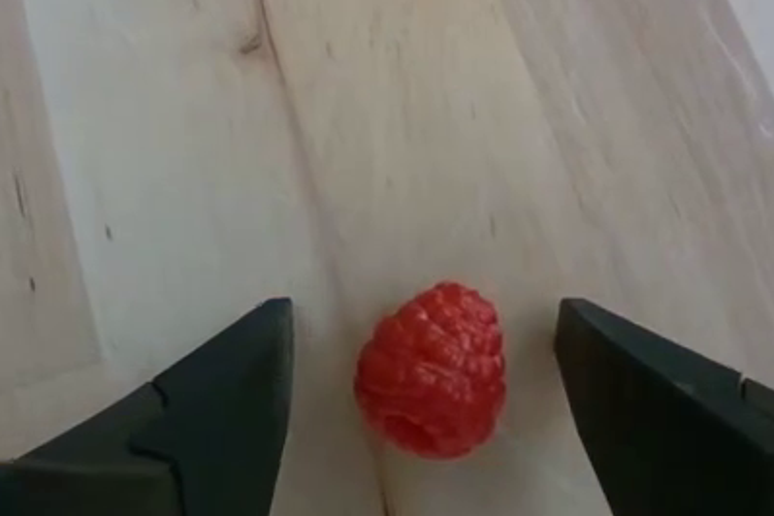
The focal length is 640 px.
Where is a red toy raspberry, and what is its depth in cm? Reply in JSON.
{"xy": [429, 369], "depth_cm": 9.7}
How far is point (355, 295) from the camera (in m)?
0.114
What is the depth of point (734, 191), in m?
0.117
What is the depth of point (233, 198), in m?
0.117
